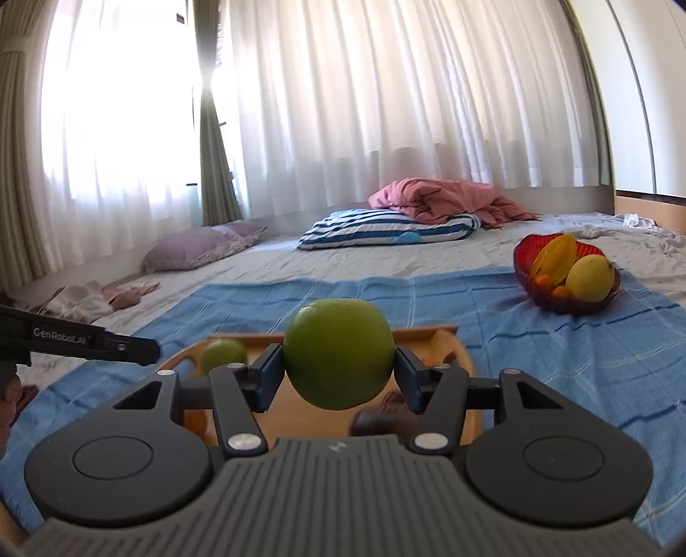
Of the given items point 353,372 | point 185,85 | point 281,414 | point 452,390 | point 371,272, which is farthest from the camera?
point 185,85

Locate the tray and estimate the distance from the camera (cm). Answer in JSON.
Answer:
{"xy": [446, 334], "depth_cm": 37.2}

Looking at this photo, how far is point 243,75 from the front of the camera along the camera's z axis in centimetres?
161.7

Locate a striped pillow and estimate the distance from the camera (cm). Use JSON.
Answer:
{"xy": [386, 227], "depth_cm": 117.4}

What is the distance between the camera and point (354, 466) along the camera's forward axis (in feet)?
0.16

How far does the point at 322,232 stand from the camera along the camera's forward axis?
1295 mm

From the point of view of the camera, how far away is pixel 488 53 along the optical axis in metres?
1.32

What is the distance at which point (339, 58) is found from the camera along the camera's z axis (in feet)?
4.95

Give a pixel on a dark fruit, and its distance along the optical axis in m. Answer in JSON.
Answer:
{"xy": [373, 422], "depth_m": 0.209}

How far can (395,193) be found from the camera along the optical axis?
1226 mm

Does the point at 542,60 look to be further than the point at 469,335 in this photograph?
Yes

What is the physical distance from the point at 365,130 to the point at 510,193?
2.798ft

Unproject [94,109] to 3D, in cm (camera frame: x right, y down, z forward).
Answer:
(-107.8, -71.8, 95.6)

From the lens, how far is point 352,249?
1165mm

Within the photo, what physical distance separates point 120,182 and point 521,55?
2.15m

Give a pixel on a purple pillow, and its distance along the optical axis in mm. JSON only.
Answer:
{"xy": [202, 249], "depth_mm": 1361}

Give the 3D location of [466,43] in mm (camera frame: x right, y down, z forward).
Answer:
(693, -1256, 1320)

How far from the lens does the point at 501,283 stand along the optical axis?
0.56m

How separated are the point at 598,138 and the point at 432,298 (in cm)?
165.2

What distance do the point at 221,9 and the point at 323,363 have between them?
2.47 meters

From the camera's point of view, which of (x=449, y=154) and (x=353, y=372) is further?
(x=449, y=154)

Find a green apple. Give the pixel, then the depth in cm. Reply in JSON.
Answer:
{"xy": [339, 354], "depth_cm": 12.2}
